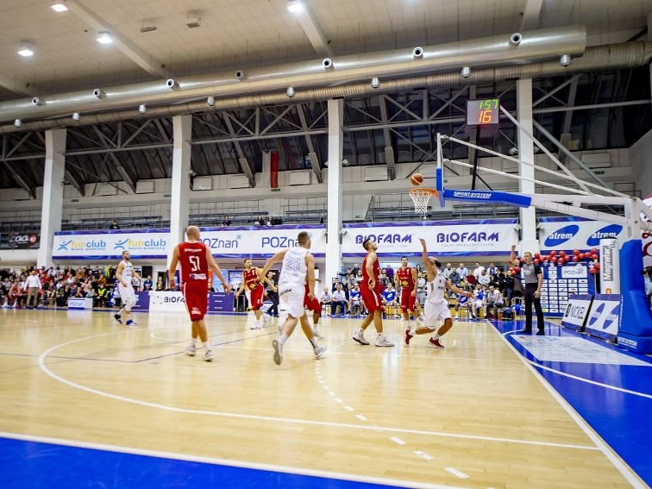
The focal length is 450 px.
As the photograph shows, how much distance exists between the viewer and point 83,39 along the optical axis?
19.6 m

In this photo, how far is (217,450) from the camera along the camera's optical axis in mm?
2746

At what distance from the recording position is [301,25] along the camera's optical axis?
18210 millimetres

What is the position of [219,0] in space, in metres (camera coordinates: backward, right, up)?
(-16.88, -4.05, 9.26)

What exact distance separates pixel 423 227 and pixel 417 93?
7902mm

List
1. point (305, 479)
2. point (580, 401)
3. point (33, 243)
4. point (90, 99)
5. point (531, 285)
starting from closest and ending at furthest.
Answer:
1. point (305, 479)
2. point (580, 401)
3. point (531, 285)
4. point (90, 99)
5. point (33, 243)

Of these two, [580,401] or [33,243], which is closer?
[580,401]

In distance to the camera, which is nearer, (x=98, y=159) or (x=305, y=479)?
(x=305, y=479)

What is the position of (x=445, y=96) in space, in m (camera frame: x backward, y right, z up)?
(-24.07, 6.32, 7.88)

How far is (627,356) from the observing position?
7.58m

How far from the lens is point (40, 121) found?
23.3 metres

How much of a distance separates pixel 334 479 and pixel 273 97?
783 inches

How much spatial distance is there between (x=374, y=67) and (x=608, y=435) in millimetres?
17374

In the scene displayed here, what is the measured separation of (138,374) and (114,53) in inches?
814

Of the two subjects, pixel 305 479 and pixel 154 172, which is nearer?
pixel 305 479

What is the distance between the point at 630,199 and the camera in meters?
9.64

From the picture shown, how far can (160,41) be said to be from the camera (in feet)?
65.1

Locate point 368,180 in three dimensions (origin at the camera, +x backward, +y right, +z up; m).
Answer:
(-27.42, 2.58, 3.89)

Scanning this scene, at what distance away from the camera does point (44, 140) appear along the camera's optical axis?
30072 mm

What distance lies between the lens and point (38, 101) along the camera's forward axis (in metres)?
21.7

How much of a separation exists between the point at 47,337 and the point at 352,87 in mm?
15449

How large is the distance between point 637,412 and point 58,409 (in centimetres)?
485

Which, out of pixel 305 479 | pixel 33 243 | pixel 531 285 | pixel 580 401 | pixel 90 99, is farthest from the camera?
pixel 33 243
